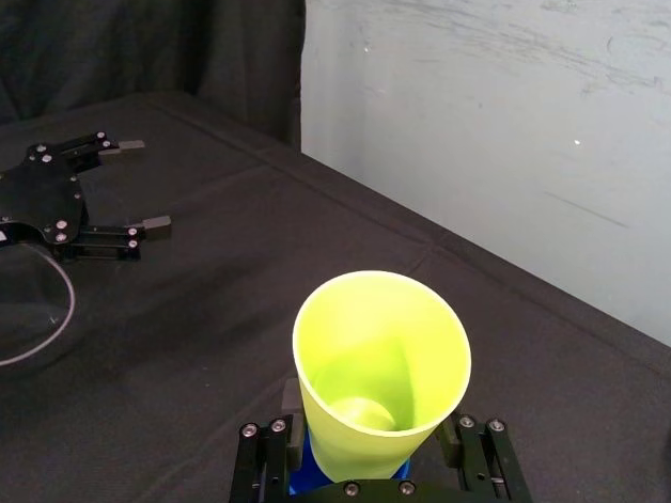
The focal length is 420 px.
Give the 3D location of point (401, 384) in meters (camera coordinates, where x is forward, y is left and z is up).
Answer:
(0.178, -0.028, -0.057)

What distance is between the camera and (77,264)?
0.41 meters

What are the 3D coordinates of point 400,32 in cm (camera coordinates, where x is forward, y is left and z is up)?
(71.3, -11.0, 37.2)

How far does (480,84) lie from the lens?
654 mm

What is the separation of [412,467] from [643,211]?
50.8 centimetres

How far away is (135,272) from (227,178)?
0.19 metres

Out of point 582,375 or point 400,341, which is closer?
point 400,341

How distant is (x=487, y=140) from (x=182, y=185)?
1.566ft

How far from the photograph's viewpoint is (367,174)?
3.014 feet

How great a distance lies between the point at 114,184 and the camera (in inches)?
20.54

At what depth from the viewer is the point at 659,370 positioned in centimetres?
35.1

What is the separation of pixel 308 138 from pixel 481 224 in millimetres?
465

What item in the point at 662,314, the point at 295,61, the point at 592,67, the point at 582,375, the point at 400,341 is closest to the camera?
the point at 400,341

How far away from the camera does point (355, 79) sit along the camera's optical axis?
82.7cm

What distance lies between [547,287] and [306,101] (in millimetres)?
710

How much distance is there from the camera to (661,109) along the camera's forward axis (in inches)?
19.90

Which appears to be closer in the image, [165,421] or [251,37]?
[165,421]

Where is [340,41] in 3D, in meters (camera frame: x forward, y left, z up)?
(0.810, -0.009, 0.405)

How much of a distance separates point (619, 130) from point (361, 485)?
60.8 cm

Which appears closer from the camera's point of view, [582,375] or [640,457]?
[640,457]

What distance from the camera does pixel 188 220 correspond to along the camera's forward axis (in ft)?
1.56

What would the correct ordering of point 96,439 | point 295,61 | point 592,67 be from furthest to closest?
point 295,61, point 592,67, point 96,439

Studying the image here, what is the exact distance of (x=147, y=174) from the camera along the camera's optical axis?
54.3 cm
